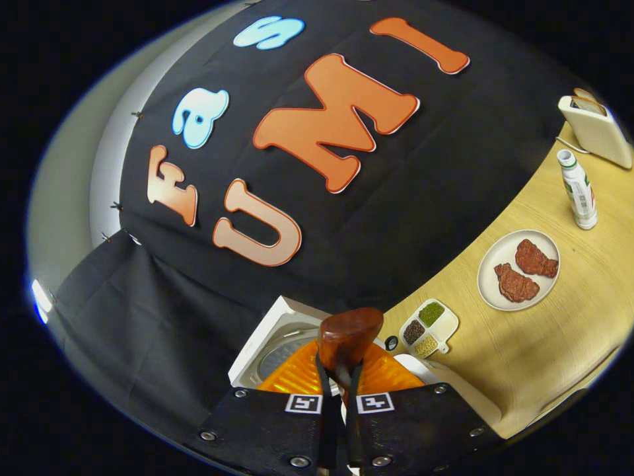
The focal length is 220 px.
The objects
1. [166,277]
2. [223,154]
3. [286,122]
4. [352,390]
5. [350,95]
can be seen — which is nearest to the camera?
[352,390]

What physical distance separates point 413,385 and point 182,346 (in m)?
0.81

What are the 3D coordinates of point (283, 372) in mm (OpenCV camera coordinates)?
(-19, 77, 87)

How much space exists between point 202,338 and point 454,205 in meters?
0.98

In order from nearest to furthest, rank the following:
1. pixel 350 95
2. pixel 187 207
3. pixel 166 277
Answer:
pixel 350 95 < pixel 187 207 < pixel 166 277

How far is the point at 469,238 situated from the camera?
54.5 cm

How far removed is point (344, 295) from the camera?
2.500ft

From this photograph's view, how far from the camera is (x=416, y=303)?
582 millimetres

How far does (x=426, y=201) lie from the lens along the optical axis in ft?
1.68

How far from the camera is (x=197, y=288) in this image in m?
0.78

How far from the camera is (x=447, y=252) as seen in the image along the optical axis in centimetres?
58.6

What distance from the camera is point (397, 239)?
591 mm

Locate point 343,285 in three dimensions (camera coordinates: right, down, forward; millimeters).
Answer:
(93, 192, 731)

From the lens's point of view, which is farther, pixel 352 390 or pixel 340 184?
pixel 340 184

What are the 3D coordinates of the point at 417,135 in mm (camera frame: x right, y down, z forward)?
(237, -287, 418)

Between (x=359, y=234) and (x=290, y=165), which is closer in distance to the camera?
(x=290, y=165)

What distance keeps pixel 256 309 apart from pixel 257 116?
0.81 meters

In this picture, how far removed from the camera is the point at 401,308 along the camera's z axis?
636mm

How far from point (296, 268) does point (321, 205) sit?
0.888 ft

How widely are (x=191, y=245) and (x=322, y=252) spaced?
522mm

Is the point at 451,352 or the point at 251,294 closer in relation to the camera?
the point at 451,352

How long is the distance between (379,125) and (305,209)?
1.045 ft

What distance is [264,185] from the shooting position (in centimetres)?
55.5
